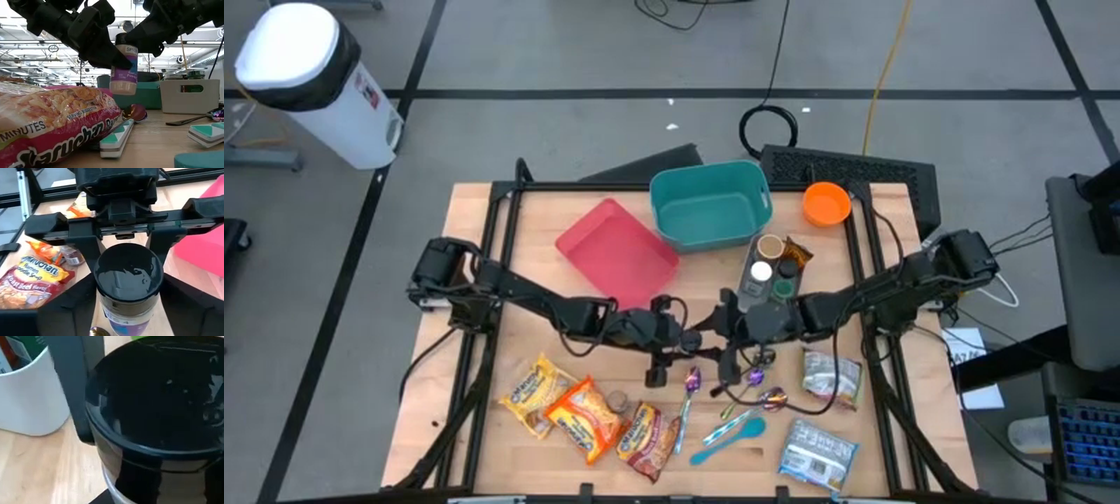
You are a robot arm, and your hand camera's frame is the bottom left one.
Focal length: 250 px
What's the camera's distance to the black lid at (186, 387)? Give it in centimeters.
It's roughly 5.5 cm from the lens.
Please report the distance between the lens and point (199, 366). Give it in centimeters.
The depth is 5.9 cm.
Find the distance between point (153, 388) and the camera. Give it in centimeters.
I'd estimate 5.6 cm.
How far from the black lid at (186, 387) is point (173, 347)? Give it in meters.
That's roughly 0.016 m.
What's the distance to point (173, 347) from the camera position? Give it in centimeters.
That's 6.6 cm.
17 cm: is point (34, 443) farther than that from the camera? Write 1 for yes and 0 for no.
1
